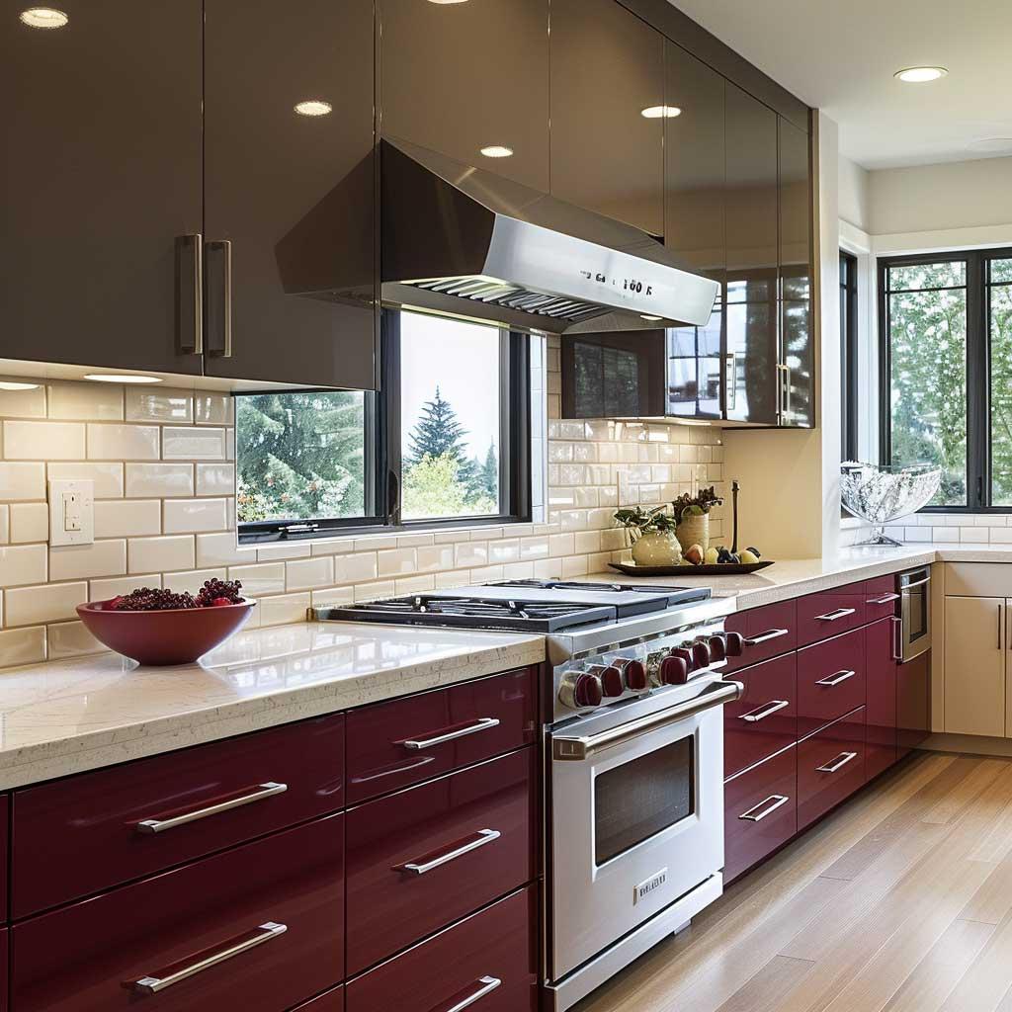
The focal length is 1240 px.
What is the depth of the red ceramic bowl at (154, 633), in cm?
207.6
